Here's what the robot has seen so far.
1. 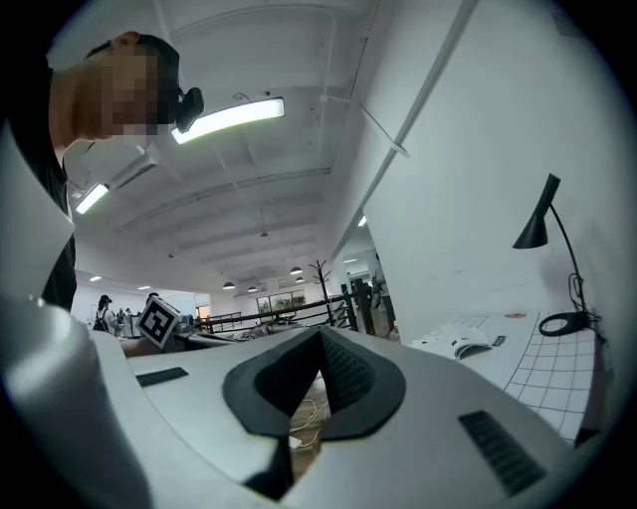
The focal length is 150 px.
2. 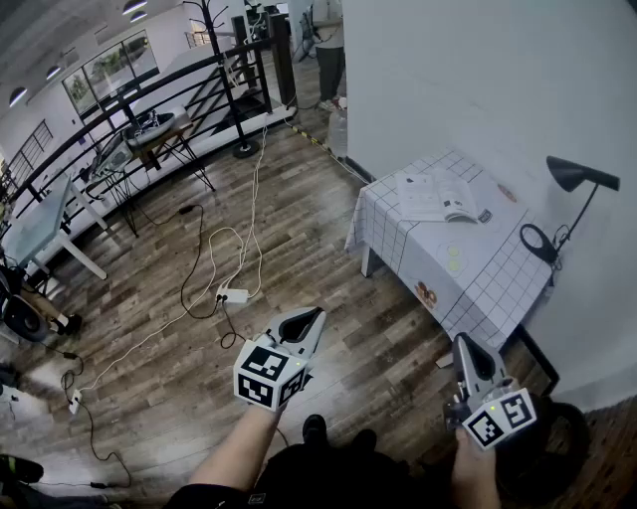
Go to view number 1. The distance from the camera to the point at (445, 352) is 0.45 m.
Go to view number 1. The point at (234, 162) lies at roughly 2.10 m from the camera.
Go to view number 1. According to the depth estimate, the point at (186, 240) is 3.86 m from the camera.
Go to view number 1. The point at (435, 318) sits 1.01 m from the camera.
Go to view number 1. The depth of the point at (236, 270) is 5.38 m.
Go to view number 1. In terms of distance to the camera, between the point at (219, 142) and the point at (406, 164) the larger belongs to the point at (219, 142).
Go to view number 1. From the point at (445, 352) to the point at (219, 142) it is 3.15 m.
